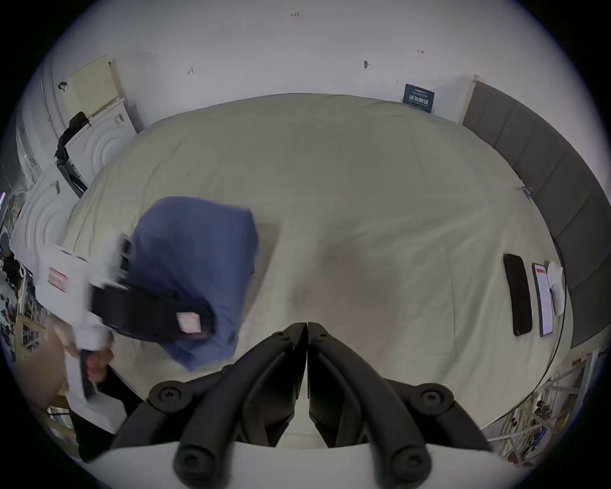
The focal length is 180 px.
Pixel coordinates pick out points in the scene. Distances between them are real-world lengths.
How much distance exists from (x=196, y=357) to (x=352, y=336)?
0.550 ft

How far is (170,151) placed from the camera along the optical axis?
41.0 cm

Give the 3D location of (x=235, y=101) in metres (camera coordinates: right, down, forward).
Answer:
(-0.386, -0.787, 0.739)

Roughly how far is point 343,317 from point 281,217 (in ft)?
0.493

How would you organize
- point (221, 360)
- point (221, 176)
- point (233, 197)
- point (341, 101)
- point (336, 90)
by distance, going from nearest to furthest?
point (221, 360), point (233, 197), point (221, 176), point (341, 101), point (336, 90)

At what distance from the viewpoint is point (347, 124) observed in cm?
40.8

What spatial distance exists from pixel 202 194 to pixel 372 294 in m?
0.306

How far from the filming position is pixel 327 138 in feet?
1.189

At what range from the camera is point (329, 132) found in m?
0.378

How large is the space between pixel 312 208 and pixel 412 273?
0.523 ft

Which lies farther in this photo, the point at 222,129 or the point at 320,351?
the point at 222,129

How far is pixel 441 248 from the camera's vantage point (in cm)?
21.1

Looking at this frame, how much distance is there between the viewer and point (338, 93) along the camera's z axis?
711 mm

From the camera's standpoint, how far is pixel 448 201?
0.253m

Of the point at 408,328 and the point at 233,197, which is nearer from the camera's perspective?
the point at 408,328

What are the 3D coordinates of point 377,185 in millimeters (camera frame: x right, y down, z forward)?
(119, -98, 273)

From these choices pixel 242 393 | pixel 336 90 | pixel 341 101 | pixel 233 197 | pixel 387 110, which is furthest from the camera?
pixel 336 90

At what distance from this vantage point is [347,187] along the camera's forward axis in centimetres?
27.0

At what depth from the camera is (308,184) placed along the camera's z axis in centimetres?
27.7

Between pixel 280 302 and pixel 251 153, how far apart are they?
0.308m

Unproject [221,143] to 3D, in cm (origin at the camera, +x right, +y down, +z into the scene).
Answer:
(-21.5, -25.8, 38.3)

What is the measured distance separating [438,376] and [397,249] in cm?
16.6

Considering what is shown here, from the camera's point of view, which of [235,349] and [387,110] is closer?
[235,349]
